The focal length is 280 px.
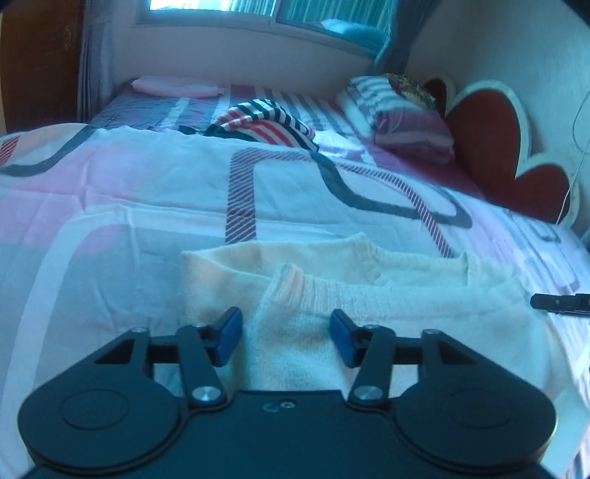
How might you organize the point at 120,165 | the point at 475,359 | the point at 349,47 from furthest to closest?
the point at 349,47 → the point at 120,165 → the point at 475,359

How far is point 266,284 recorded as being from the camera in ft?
0.558

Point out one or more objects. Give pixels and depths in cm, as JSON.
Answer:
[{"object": "patterned bedspread", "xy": [147, 192], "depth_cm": 22.0}, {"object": "cream sweater", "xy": [387, 306], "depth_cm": 18.6}]

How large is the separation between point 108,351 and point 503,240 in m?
0.507

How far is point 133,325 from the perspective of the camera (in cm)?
13.9

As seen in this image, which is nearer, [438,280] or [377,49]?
[438,280]

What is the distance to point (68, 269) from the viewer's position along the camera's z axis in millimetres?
144

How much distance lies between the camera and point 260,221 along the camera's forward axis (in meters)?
0.234

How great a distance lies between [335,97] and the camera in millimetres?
1615

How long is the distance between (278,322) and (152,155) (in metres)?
0.230

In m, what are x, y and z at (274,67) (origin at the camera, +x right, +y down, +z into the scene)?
(-0.093, -1.140, 1.438)

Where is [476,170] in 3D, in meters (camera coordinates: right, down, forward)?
(1.037, -0.446, 1.218)

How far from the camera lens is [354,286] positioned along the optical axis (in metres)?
0.189

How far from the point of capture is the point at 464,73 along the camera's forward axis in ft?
4.097

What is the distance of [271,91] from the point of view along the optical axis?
4.843ft

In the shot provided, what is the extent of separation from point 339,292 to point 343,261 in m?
0.044

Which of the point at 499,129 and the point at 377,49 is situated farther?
the point at 377,49

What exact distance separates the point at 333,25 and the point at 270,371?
2427 mm
